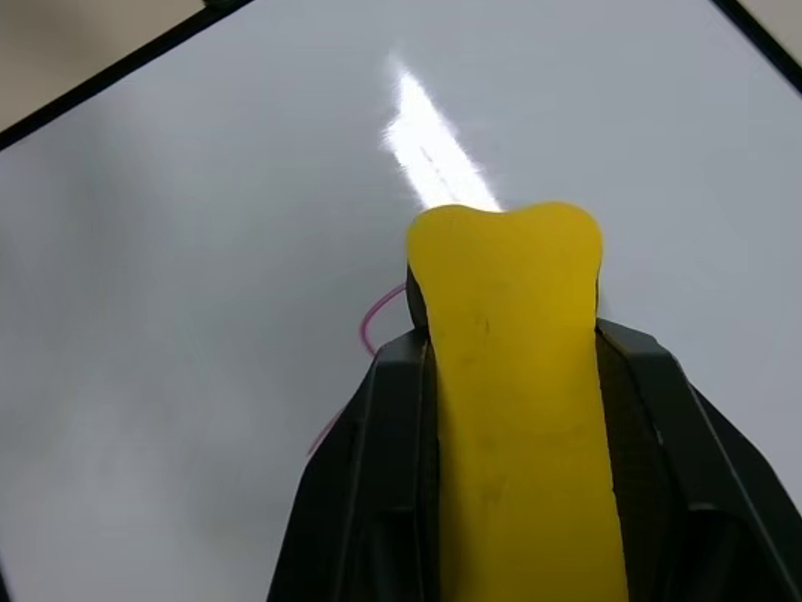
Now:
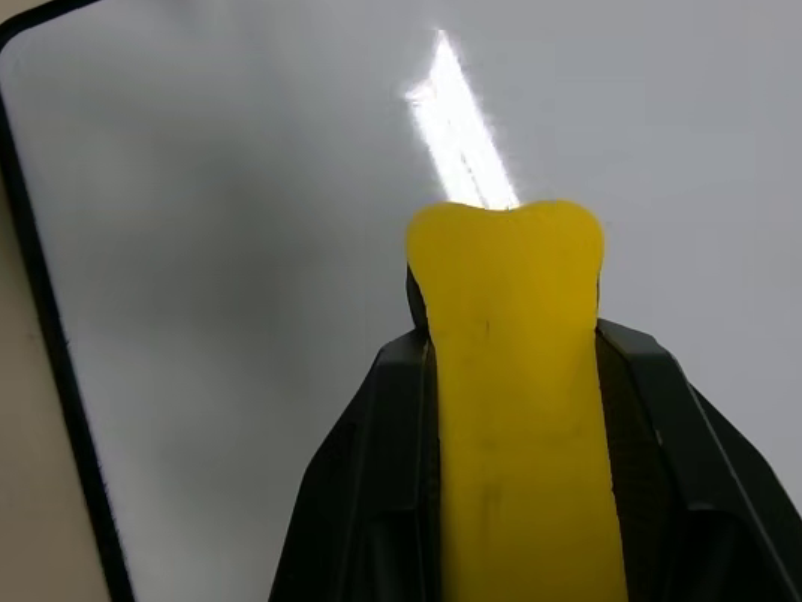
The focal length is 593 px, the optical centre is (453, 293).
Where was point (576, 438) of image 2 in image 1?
moved
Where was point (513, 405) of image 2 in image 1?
moved
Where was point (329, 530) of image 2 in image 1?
on the gripper
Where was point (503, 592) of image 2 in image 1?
moved
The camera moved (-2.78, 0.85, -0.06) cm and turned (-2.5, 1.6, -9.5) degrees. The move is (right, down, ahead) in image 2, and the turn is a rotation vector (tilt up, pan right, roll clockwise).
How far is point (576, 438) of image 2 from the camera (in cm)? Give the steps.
In image 1: it moved, so can't triangulate
Depth by eye ≈ 8.2 cm
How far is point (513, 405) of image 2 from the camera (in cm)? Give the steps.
In image 1: it moved, so can't triangulate
Depth by eye ≈ 8.3 cm
